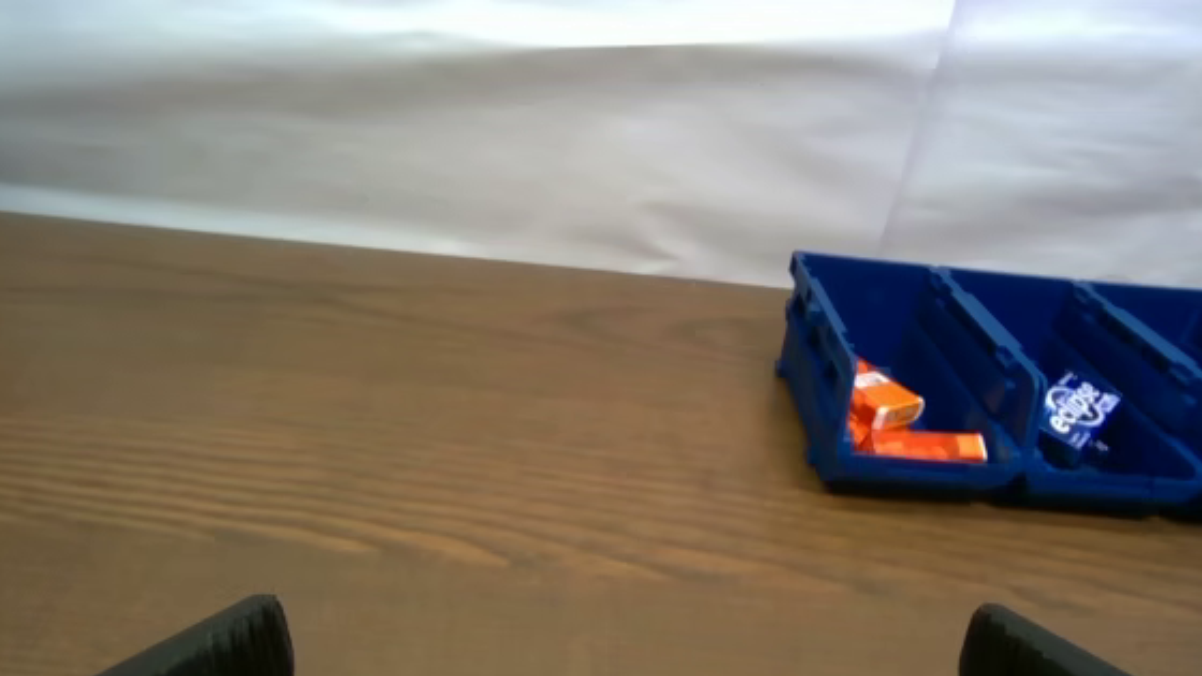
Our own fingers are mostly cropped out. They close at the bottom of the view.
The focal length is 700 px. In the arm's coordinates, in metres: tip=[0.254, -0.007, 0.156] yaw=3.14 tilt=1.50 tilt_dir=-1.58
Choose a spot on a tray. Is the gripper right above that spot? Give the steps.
Tray: pixel (810, 408)
Spot straight below the gripper: below the image
Gap right in the image ≈ 0.115 m
Gap up in the image ≈ 0.288 m
Image right, in the arm's axes = (cos(yaw), sin(yaw)) = (cos(3.14), sin(3.14)) = (-1.000, 0.002)
Image up, in the arm's axes = (-sin(yaw), cos(yaw)) = (-0.002, -1.000)
Move = gap right · image right + gap up · image up = 0.115 · (-1.000, 0.002) + 0.288 · (-0.002, -1.000) = (-0.116, -0.288) m
New position = tip + move = (0.254, -0.007) + (-0.116, -0.288) = (0.138, -0.295) m
Distance to move = √((-0.116)² + (-0.288)²) = 0.310 m
Lined up (within 0.02 m)? 0.310 ≥ 0.02, so no
